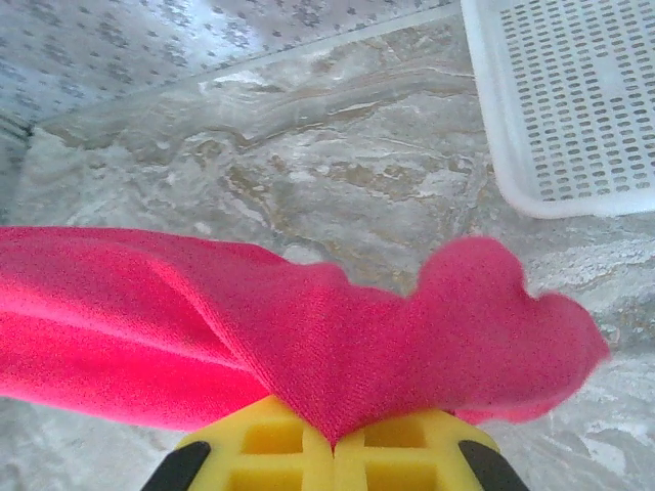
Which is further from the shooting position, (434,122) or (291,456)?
(434,122)

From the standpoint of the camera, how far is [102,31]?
1.915 feet

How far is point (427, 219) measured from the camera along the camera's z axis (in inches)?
17.41

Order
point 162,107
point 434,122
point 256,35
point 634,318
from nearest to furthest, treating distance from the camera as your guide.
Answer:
point 634,318
point 434,122
point 256,35
point 162,107

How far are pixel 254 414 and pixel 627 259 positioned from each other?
0.409 m

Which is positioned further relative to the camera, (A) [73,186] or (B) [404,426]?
(A) [73,186]

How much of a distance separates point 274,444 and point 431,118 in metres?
0.463

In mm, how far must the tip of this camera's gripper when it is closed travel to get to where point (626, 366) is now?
363

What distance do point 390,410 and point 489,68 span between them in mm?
362

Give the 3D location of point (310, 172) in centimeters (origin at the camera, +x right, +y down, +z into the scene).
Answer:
(-2.4, -9.5, 51.5)

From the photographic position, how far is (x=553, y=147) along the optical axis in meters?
0.412

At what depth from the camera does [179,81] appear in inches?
26.07

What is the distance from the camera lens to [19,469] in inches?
21.62

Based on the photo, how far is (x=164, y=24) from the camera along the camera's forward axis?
1.870ft

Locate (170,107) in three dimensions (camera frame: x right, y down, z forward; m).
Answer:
(-0.259, -0.225, 0.648)

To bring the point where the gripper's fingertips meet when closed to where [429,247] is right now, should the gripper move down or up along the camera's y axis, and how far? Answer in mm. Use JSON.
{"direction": "up", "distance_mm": 34}

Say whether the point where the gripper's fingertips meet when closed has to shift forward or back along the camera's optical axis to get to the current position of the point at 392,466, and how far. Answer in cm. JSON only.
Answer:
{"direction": "back", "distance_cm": 3.4}

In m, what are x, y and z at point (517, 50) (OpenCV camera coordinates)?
(0.216, -0.224, 0.454)

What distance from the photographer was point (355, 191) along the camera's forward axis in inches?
19.03

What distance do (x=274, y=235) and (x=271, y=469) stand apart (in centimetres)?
45.4

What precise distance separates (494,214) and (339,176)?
0.188 meters

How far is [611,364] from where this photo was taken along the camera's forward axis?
1.134 ft

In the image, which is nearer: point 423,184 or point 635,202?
point 635,202

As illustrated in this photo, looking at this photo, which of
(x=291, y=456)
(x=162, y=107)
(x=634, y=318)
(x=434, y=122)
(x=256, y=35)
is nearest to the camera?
(x=291, y=456)

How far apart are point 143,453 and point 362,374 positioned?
0.519 m

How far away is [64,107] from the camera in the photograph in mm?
761

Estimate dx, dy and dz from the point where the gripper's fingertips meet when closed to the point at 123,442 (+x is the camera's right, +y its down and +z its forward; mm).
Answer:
(-262, 214, 408)
